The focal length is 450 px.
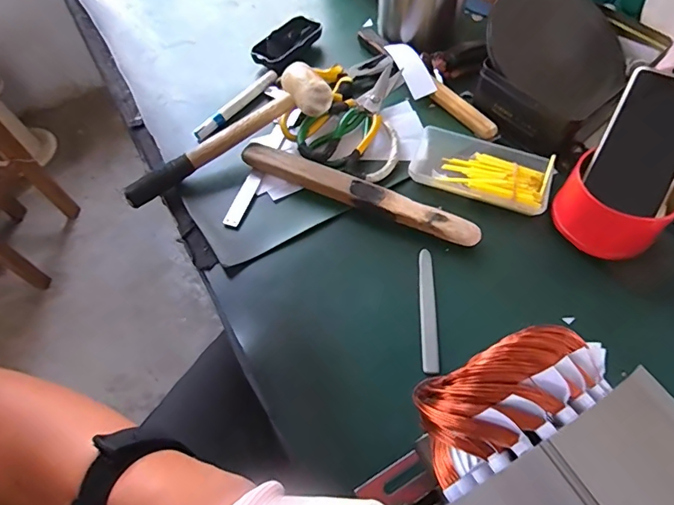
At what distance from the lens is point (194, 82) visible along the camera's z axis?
633mm

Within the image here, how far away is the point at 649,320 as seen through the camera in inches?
17.21

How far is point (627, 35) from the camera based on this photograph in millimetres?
578

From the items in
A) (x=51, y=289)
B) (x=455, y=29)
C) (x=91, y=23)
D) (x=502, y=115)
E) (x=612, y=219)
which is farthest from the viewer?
(x=51, y=289)

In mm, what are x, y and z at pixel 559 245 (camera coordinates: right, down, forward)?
(242, -7, 485)

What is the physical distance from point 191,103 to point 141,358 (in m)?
0.893

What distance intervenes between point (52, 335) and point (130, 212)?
41.7 centimetres

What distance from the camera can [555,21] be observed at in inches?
21.71

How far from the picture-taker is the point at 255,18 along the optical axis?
0.706 metres

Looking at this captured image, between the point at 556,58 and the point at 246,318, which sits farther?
the point at 556,58

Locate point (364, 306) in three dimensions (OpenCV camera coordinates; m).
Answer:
(0.028, 0.054, 0.450)

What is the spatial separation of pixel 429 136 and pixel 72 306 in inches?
48.12

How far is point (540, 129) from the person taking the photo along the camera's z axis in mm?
507

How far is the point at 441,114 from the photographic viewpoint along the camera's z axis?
0.581 metres

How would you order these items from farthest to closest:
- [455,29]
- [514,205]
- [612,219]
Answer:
[455,29] > [514,205] > [612,219]

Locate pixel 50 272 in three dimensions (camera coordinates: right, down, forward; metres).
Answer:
(-0.846, 0.058, 1.360)

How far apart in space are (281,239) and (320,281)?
62mm

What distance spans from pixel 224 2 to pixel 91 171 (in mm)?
1002

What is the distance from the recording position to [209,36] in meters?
0.693

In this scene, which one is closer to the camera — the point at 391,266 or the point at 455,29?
the point at 391,266

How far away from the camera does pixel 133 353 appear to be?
1.280 meters

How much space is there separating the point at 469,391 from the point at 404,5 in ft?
1.846

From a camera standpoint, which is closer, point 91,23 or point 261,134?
point 261,134
